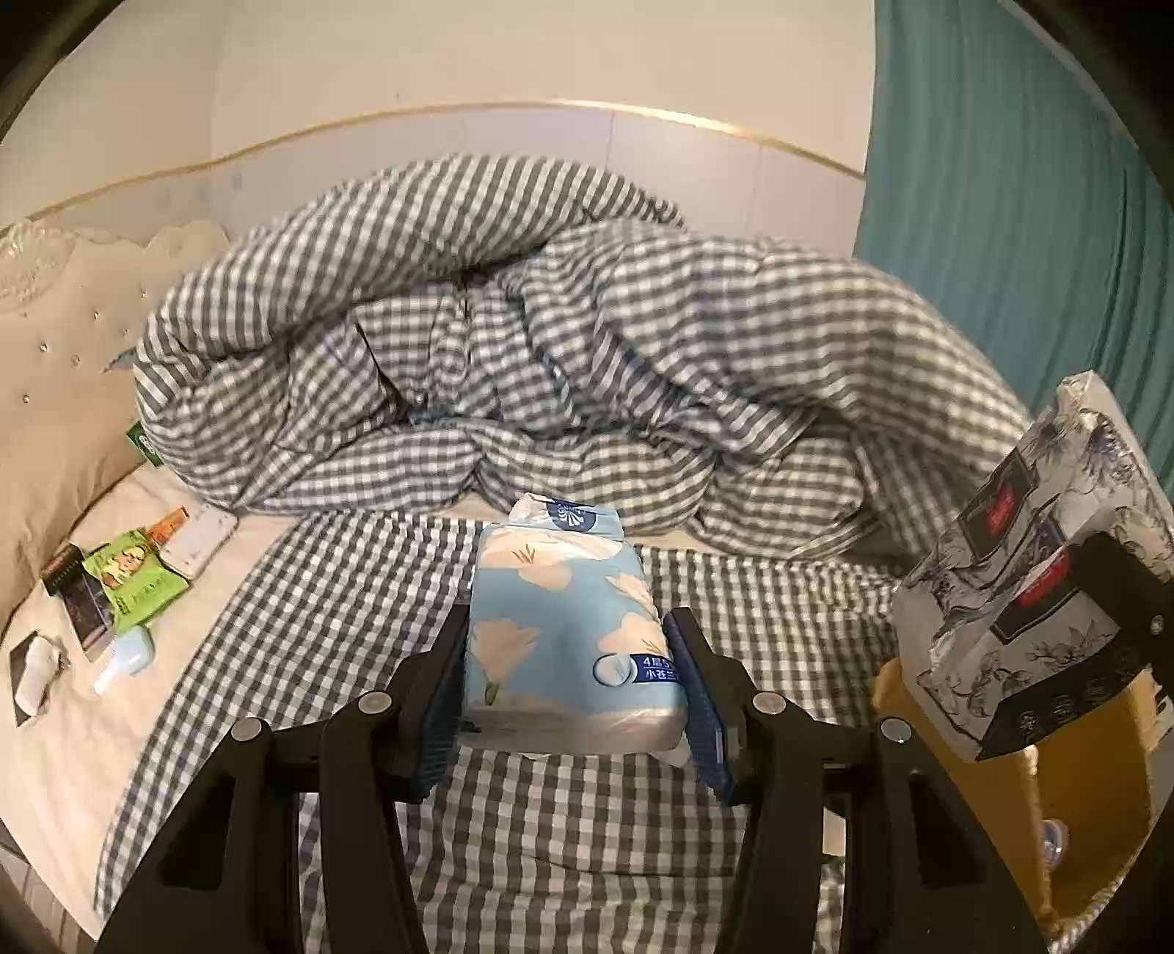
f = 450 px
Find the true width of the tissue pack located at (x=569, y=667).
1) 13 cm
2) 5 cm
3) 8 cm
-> 2) 5 cm
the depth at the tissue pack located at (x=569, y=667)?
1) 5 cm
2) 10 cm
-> 2) 10 cm
